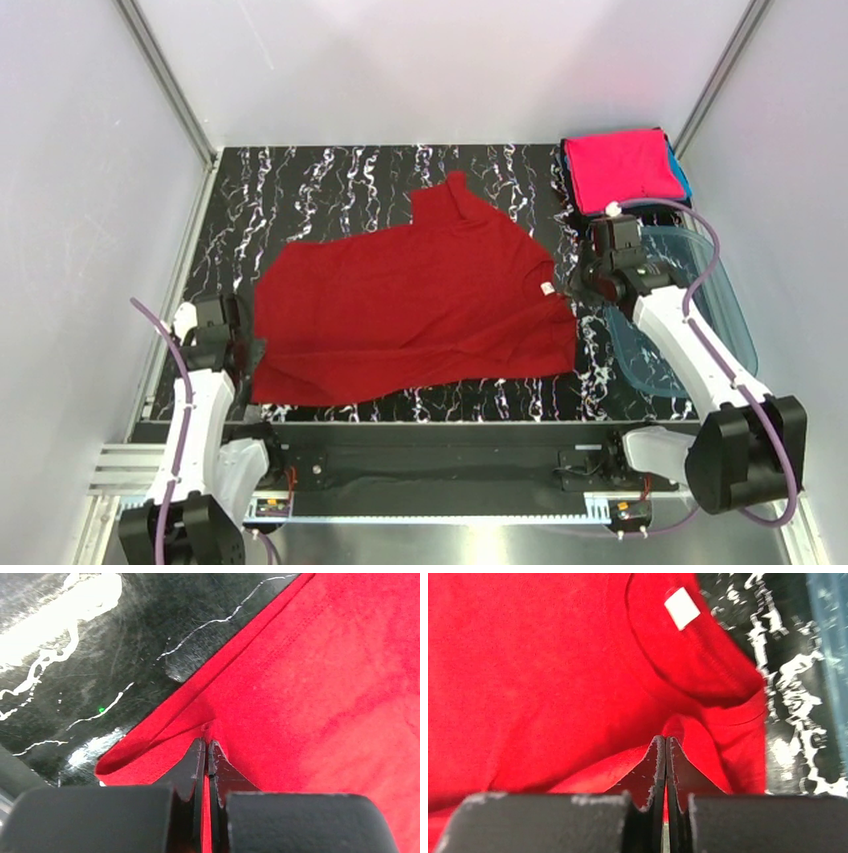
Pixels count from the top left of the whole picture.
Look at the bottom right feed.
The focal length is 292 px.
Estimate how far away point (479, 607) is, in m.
0.304
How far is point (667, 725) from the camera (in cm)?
27.0
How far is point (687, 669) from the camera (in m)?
0.253
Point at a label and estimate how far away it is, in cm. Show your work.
Position in the image: (682, 607)
Edge pixels: (671, 594), (690, 621)
Size in pixels = √((690 − 671)² + (621 − 594)²) = 33 px
Physical size ≈ 2.6 cm
Distance from the camera = focal length × physical size ÷ size in pixels = 292 × 2.6 ÷ 33 = 23.0 cm
